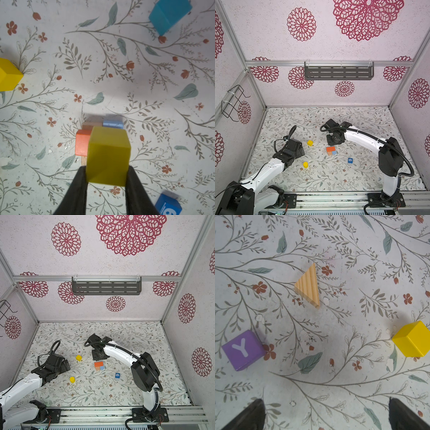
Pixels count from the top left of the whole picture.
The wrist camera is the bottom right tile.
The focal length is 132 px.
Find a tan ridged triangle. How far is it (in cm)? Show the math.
Pixel: (309, 286)
Edge pixels: (294, 287), (317, 285)
Size in the image = √((317 − 294)² + (287 − 285)²) = 23 px
Physical size ≈ 2.8 cm
Depth = focal length × physical size ÷ size in the image = 132 × 2.8 ÷ 23 = 16.1 cm
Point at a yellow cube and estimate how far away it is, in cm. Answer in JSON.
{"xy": [413, 339], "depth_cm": 15.6}
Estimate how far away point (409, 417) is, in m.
0.073
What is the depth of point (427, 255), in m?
0.223
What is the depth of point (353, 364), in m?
0.169
